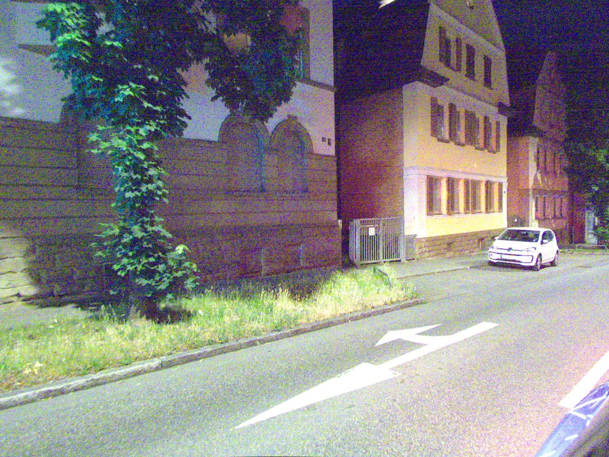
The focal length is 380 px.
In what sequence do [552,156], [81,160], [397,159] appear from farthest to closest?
[552,156]
[397,159]
[81,160]

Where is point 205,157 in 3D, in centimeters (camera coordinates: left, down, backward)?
(225, -156, -841)

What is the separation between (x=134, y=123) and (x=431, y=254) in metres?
13.3

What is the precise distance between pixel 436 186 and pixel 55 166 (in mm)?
14391

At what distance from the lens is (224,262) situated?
873cm

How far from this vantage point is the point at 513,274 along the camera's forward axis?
40.1ft

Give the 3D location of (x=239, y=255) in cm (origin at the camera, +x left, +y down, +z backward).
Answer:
(158, 64, -905)

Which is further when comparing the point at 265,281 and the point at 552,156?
the point at 552,156

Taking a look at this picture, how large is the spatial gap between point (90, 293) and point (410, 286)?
6.35 meters

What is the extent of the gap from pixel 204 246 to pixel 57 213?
2.96m

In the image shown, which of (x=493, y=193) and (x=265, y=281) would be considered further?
(x=493, y=193)

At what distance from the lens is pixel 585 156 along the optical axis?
2439 cm

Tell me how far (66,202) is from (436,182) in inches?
554

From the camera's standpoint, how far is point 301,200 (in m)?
10.5

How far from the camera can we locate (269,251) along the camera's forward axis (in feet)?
31.9

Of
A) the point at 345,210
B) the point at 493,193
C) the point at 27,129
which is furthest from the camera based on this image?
the point at 493,193

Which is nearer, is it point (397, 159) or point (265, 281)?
point (265, 281)

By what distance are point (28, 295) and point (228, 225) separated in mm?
4173

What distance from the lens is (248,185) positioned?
9452 mm

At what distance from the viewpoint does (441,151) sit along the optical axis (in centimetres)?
1613

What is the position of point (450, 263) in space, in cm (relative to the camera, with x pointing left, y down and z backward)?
(-522, 121, -1397)

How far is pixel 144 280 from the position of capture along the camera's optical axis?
4665 millimetres

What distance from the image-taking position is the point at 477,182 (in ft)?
60.5
